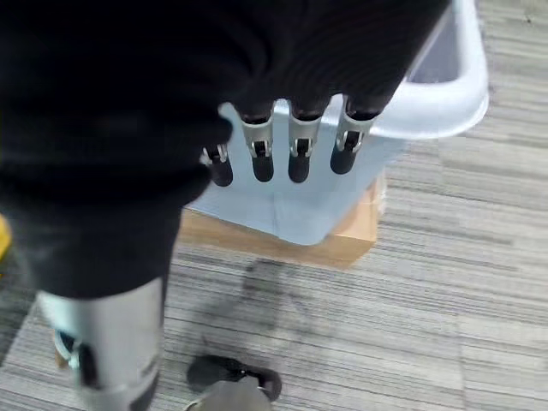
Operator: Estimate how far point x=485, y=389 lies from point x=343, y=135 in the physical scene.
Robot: Around 25.3 inches, point to point.
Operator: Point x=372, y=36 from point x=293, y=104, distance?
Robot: I get 1.3 inches.
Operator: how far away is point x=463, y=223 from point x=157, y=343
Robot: Roughly 29.9 inches.
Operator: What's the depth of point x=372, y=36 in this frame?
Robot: It's about 2.4 inches away.
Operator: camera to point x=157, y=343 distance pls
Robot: It's 4.6 inches away.
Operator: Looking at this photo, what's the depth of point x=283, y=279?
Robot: Around 23.0 inches.
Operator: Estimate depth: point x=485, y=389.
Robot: I'd estimate 19.8 inches.
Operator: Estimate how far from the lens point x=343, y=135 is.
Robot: Close to 5.6 inches.
